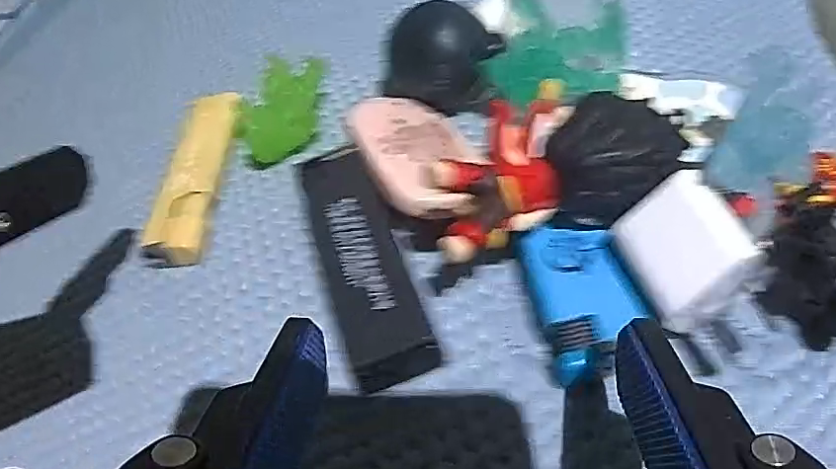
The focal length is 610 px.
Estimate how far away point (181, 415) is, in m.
0.15
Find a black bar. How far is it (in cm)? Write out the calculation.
Position in the image: (372, 271)
Endpoints: (322, 283), (400, 254)
Size in pixels = √((400 - 322)² + (283 - 254)²) = 83 px
Real size ≈ 2.3 cm
Distance = focal length × real size / size in pixels = 610 × 2.3 / 83 = 16.9 cm
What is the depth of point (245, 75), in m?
0.26
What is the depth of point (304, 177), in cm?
18.9
